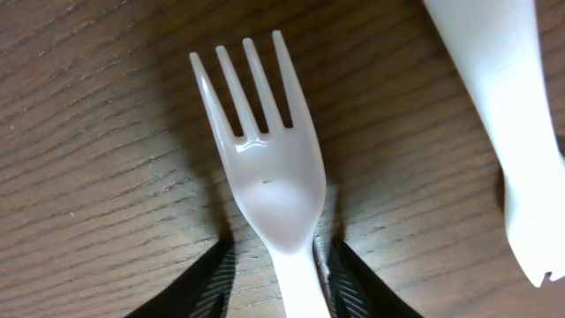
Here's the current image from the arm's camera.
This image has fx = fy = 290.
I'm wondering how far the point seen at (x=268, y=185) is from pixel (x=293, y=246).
0.9 inches
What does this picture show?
It shows a white fork on a brown wooden-looking surface between two dark gripper fingers, with another white item off to the right.
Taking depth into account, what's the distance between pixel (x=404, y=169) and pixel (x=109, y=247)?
3.8 inches
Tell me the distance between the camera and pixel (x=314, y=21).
2.4 inches
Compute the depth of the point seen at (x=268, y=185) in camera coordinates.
3.0 inches
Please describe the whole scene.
A white fork lies on a dark brown wood-grain surface, with two dark gripper fingertips on either side of its handle. Another white item, partly cut off by the edge of the picture, lies on the right.
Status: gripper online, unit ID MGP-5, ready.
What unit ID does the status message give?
The unit ID is MGP-5.
